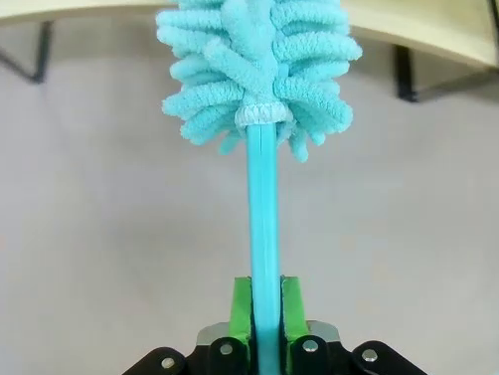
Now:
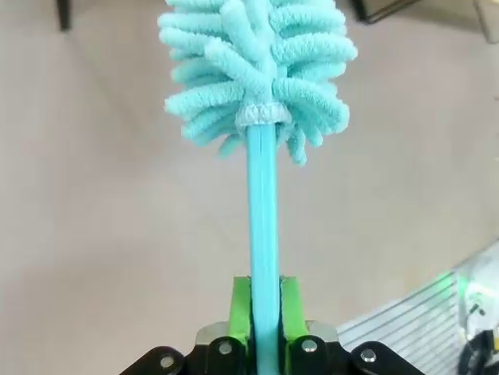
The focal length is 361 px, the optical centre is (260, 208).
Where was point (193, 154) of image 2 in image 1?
[147, 240]
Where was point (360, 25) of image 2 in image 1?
[403, 102]
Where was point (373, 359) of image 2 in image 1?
on the gripper
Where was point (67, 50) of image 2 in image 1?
[36, 104]
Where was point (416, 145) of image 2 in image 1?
[438, 260]
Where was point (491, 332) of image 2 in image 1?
out of view
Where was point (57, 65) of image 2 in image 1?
[25, 119]
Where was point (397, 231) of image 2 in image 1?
hidden
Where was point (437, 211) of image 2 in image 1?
[444, 336]
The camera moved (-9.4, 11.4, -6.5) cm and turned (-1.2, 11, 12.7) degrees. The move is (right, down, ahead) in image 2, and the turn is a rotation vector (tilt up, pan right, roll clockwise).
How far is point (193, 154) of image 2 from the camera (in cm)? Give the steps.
Match in image 1: (147, 240)
Lens distortion: small
Without the rotation = (147, 240) rotated by (1.2, -11, -12.7) degrees = (76, 269)
Parallax in x = 76 - 193 = -117 px
Pixels from centre = 76 - 260 = -184 px
Depth = (focal length × move right - pixels from centre × move ahead) / parallax = (361 × (-9.4) - (-184) × (-6.5)) / (-117) = (-3393.4 - 1196) / (-117) = -4589.4 / (-117) = 39.2 cm
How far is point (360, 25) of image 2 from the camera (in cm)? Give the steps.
Match in image 1: (403, 102)
Lens distortion: too large to triangulate
Estimated depth ≈ 47.6 cm
